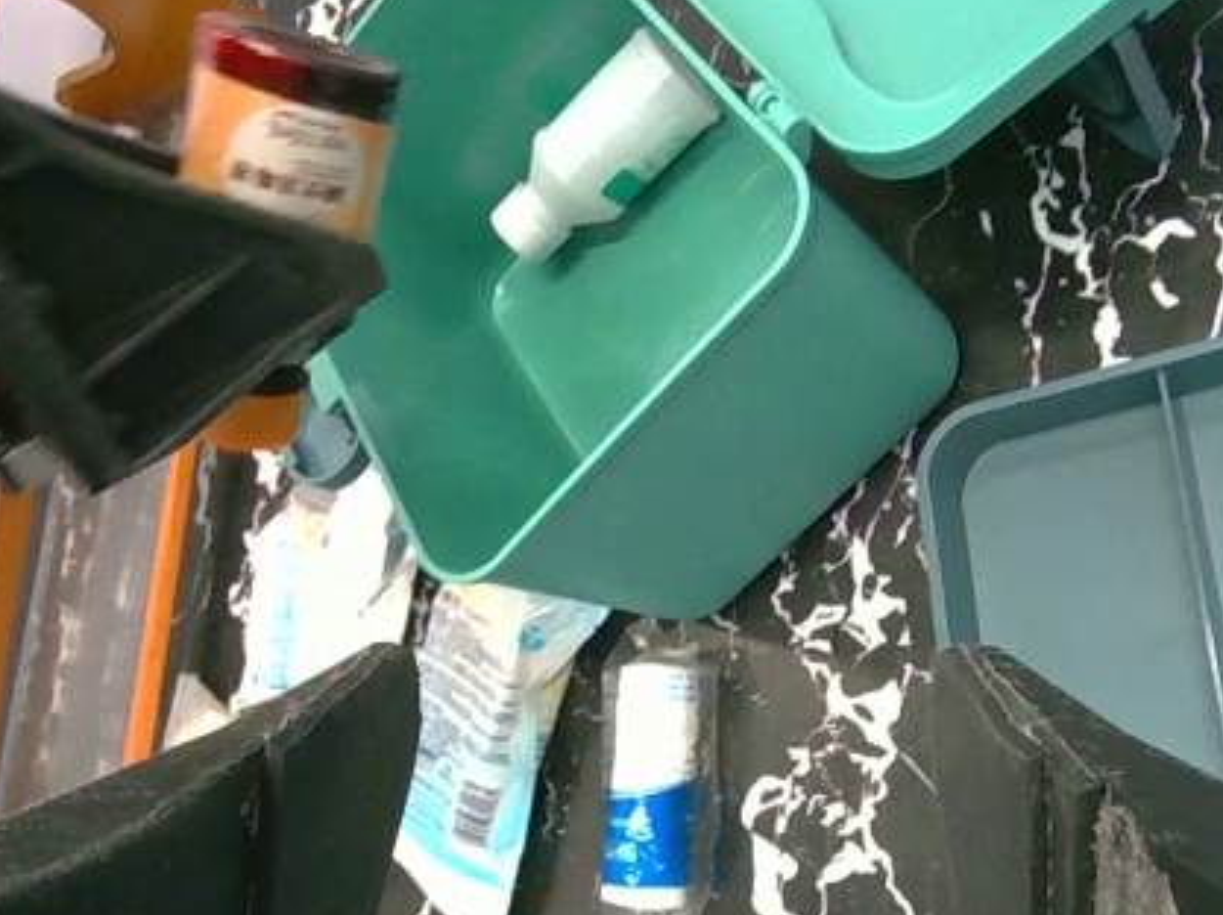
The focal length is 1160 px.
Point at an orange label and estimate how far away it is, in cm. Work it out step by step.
Pixel: (294, 159)
Edge pixels: (264, 210), (298, 107)
Size in pixels = sqrt((298 - 264)^2 + (210 - 107)^2) = 108 px
Physical size: about 2.3 cm
Depth = focal length * physical size / size in pixels = 1160 * 2.3 / 108 = 24.7 cm
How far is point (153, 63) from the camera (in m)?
0.638
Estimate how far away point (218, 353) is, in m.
0.248
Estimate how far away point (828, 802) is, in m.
0.391
